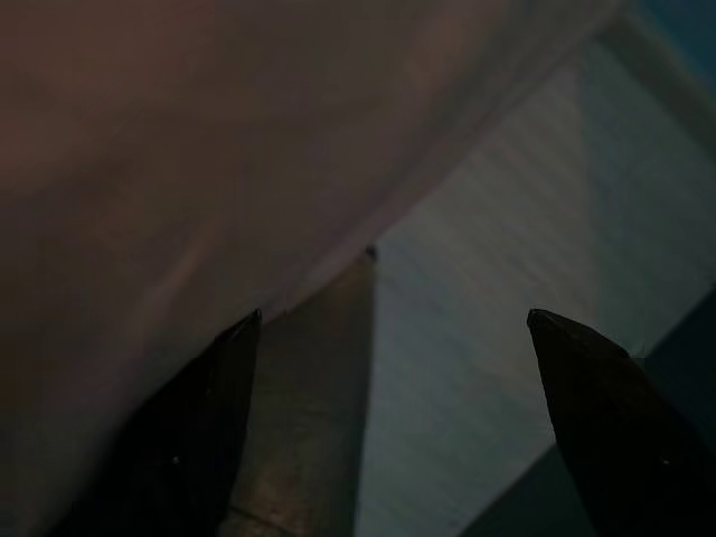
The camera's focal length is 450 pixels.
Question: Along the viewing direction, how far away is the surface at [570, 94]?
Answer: The camera is 25.4 in from the surface at [570, 94].

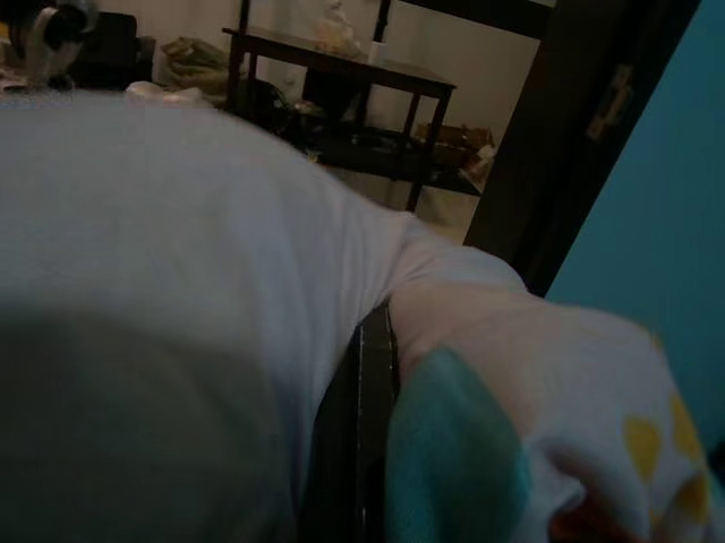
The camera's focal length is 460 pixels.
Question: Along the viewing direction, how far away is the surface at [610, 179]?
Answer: The camera is 21.9 in from the surface at [610, 179].

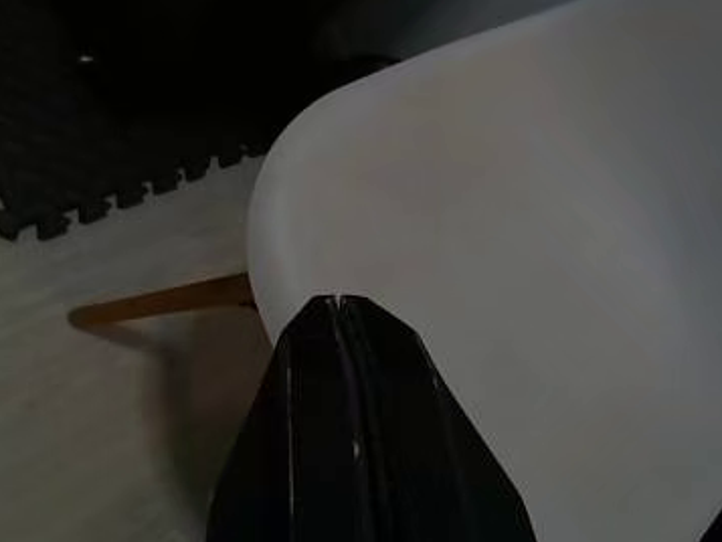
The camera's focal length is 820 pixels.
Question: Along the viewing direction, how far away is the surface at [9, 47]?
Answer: The camera is 33.3 in from the surface at [9, 47].

